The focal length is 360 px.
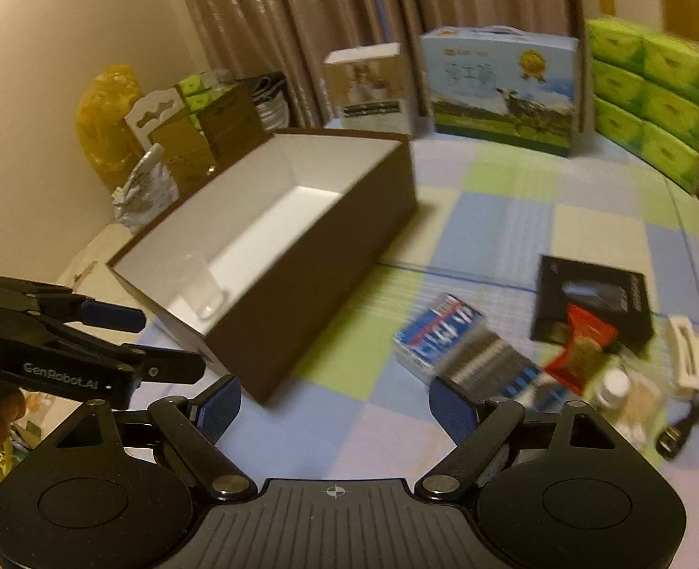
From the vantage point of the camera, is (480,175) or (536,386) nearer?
(536,386)

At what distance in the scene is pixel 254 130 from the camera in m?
1.312

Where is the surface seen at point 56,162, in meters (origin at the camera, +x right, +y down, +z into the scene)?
(-1.243, -0.535, 1.077)

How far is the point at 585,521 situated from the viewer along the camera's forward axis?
40 millimetres

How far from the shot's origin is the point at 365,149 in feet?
1.530

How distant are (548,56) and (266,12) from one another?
4.407 feet

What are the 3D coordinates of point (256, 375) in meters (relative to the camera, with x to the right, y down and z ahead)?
(-0.085, 0.083, 0.315)

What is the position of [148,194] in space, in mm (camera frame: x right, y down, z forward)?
(-667, -303, 1032)

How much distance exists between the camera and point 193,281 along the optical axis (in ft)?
1.331

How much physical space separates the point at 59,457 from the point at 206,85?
4.849 ft

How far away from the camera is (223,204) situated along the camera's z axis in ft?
1.656

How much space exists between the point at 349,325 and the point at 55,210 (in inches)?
60.39

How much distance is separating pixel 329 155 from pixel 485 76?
306 mm

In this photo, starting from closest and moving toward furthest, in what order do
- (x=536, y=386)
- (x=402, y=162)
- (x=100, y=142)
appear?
(x=536, y=386)
(x=402, y=162)
(x=100, y=142)

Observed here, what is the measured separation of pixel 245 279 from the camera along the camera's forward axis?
47.1cm

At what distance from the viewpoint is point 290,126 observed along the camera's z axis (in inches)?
63.11

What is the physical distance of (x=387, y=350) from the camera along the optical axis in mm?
350

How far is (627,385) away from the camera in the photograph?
213 mm

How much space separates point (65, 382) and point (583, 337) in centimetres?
35.2

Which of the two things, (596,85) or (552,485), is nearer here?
(552,485)

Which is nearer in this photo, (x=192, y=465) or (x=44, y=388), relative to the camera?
(x=192, y=465)

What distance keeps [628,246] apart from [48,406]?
1322 mm

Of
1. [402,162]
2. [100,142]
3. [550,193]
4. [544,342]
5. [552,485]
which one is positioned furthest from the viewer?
[100,142]
